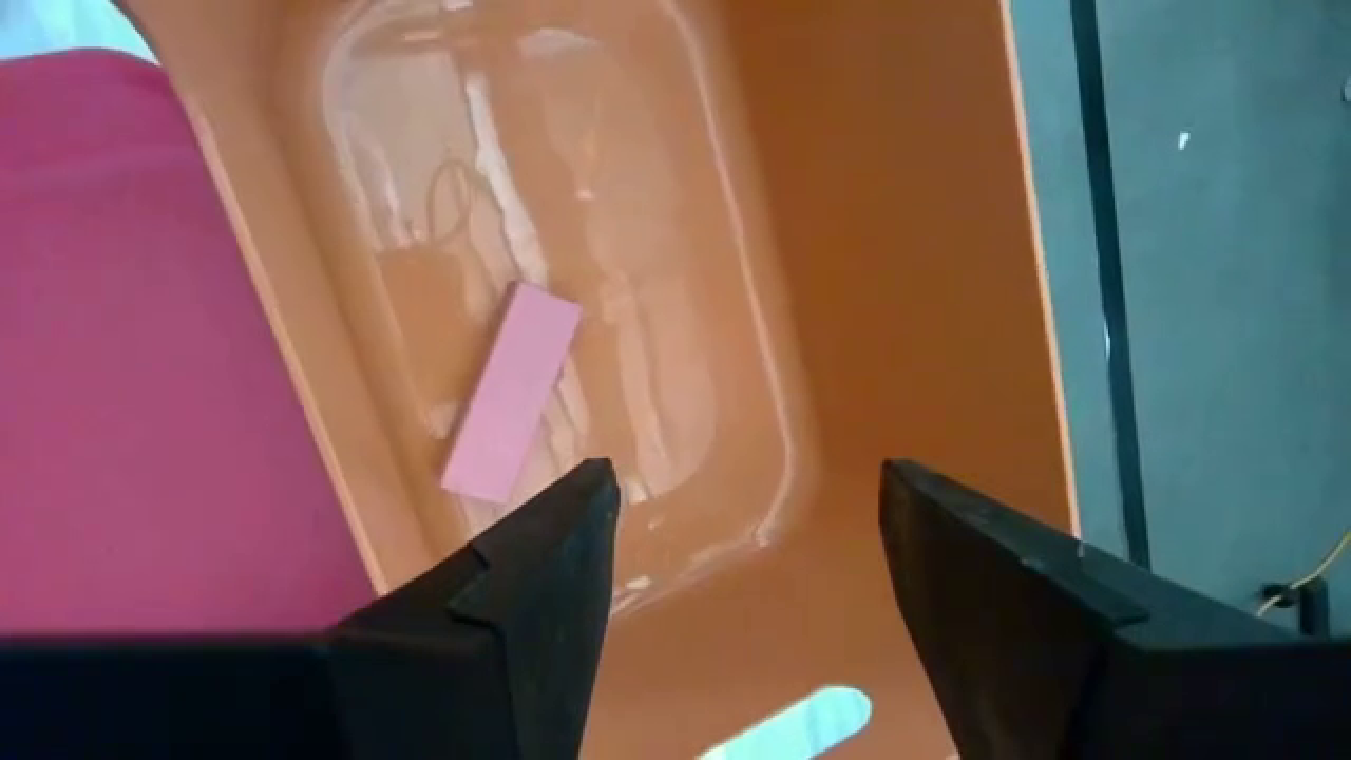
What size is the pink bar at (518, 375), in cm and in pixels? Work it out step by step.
Actual span: about 7.5 cm
Endpoints: (472, 497), (549, 294)
Apparent span = sqrt((549 - 472)^2 + (497 - 294)^2) = 217 px
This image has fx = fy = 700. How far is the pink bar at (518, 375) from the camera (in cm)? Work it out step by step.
Distance = focal length * actual span / apparent span = 700 * 7.5 / 217 = 24.2 cm
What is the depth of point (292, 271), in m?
0.182
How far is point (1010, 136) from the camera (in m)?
0.175
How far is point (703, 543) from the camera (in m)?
0.287
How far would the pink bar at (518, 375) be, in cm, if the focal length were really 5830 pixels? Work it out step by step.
Distance = focal length * actual span / apparent span = 5830 * 7.5 / 217 = 201.5 cm
